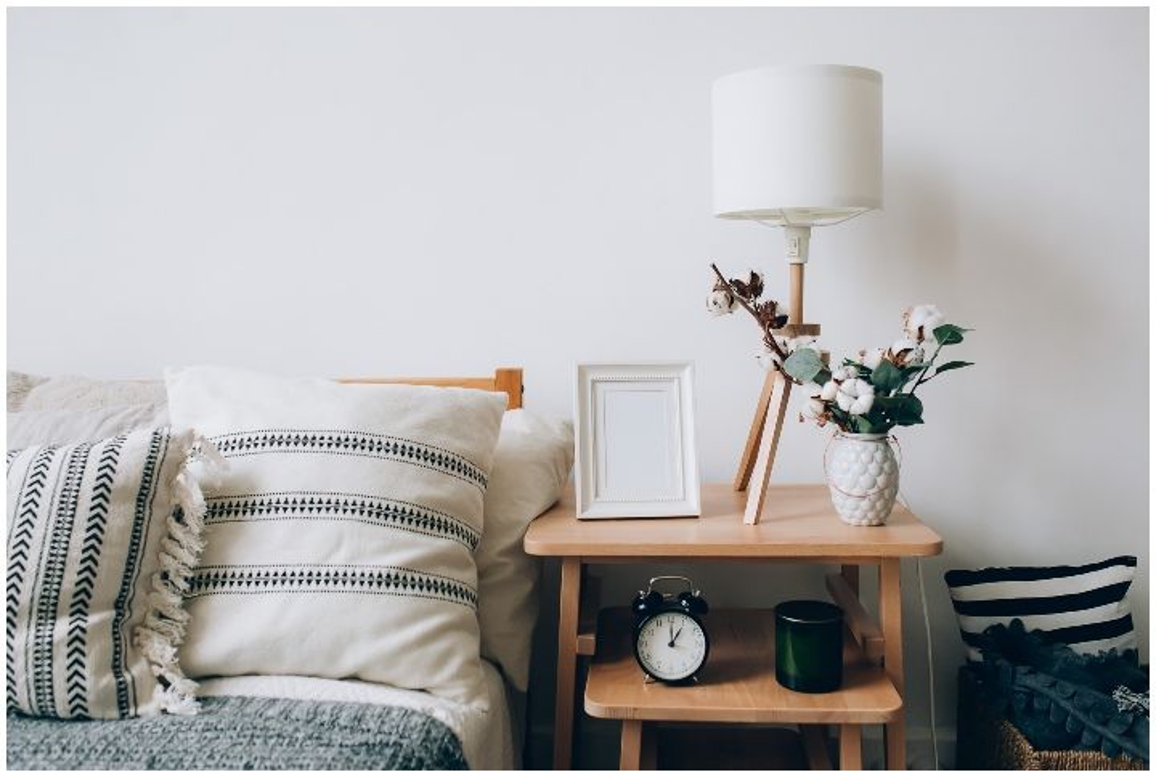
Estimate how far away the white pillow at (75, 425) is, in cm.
150.7
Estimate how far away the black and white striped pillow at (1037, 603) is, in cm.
174.7
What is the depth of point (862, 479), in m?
1.524
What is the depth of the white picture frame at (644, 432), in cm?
161.8
